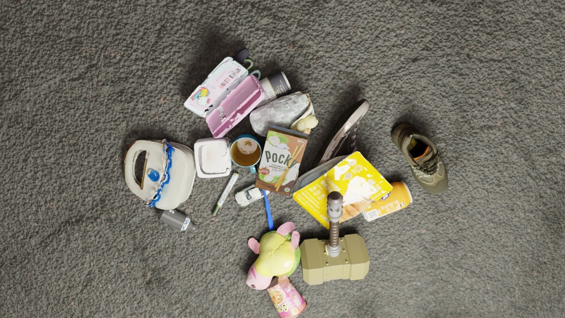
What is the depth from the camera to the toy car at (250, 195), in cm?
117.6
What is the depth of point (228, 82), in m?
1.098
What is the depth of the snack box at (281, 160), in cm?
107.2
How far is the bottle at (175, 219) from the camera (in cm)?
117.8
